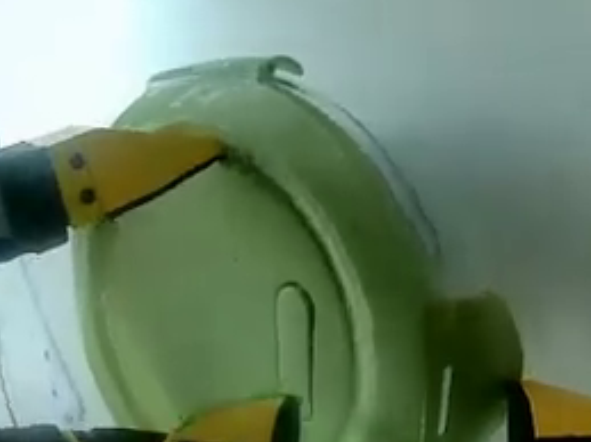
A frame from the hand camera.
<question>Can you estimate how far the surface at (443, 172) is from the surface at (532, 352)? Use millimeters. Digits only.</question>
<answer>77</answer>
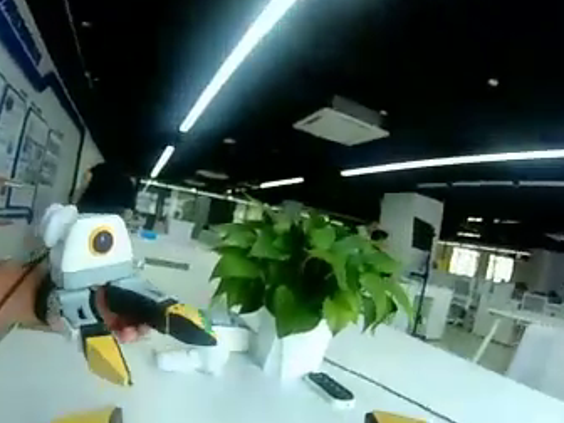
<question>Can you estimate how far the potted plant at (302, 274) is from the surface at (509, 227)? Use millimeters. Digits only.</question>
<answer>5559</answer>
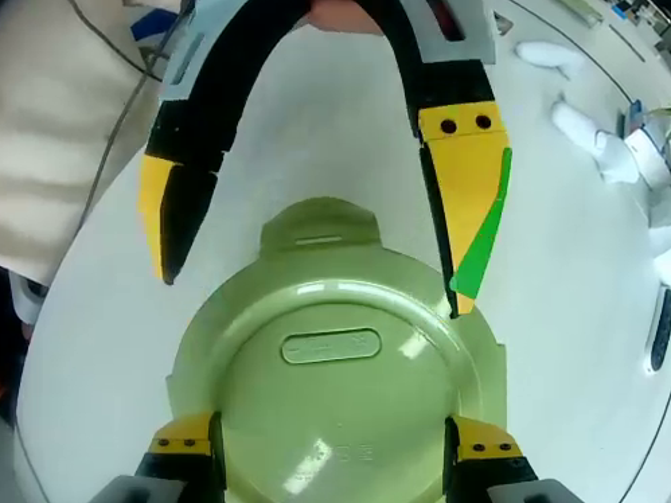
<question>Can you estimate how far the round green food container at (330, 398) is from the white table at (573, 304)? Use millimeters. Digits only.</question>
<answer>228</answer>
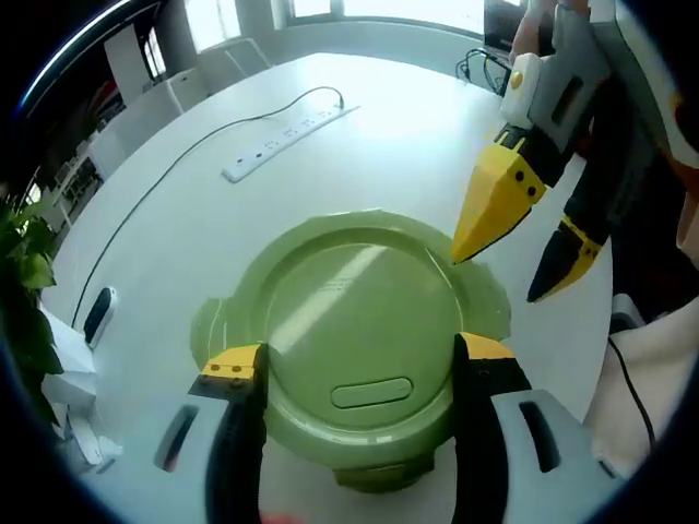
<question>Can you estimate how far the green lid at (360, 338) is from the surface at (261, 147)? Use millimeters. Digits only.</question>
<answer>348</answer>
